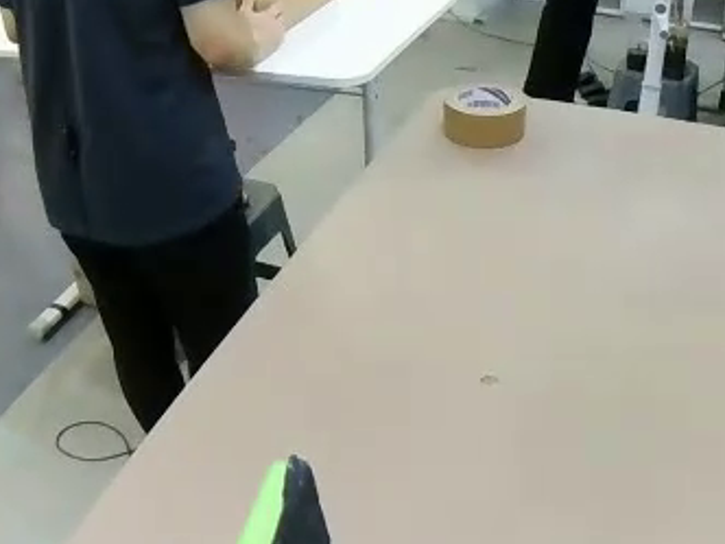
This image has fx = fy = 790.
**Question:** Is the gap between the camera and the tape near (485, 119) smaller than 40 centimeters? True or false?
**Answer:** False.

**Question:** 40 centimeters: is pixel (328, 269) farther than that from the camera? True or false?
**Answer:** True.

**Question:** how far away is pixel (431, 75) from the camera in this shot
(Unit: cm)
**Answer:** 352.8

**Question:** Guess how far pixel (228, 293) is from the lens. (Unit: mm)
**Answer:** 1211

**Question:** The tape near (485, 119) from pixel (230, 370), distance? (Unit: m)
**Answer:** 0.477

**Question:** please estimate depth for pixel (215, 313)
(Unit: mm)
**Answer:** 1223

